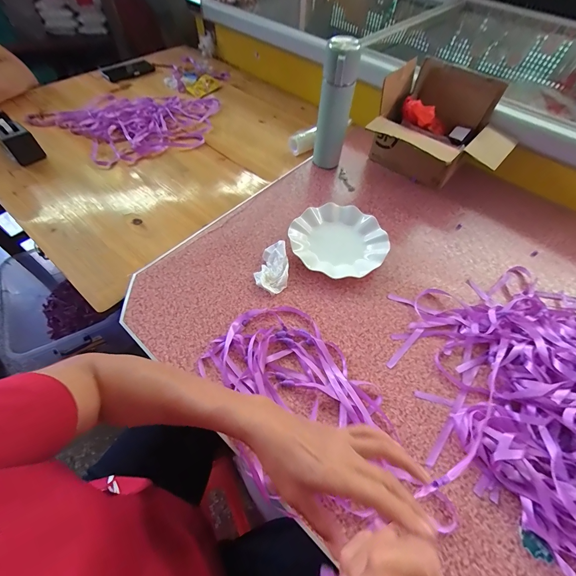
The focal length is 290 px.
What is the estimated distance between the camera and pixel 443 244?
0.59 metres

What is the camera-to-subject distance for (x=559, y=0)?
1222mm

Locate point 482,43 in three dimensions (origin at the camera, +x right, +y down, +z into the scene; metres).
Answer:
(0.973, -1.223, 1.461)

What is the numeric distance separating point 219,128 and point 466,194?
0.67 meters

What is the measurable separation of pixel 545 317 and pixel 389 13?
1.99 m

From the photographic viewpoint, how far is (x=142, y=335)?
0.46 metres

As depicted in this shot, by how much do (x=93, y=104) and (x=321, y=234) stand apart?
847 millimetres

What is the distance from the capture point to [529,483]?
0.36 meters

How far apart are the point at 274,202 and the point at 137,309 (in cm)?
34.7

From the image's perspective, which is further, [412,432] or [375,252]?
[375,252]

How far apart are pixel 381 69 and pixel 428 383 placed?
588 millimetres

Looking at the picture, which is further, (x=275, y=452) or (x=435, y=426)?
(x=435, y=426)

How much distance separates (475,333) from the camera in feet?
1.54

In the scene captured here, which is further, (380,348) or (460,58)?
(460,58)

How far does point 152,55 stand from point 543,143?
49.26 inches

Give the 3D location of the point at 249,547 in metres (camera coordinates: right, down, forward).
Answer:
(-0.062, 0.414, 0.469)

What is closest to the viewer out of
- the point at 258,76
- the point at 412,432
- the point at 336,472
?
the point at 336,472

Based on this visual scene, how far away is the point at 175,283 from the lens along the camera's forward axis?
51.9cm

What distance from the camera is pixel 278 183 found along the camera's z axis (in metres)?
0.67

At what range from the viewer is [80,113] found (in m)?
0.83

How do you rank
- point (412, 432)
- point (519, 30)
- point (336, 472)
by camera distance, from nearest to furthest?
point (336, 472), point (412, 432), point (519, 30)

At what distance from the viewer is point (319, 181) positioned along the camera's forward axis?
678mm

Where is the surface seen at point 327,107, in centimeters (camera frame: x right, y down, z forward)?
(7.8, -35.9, 57.9)
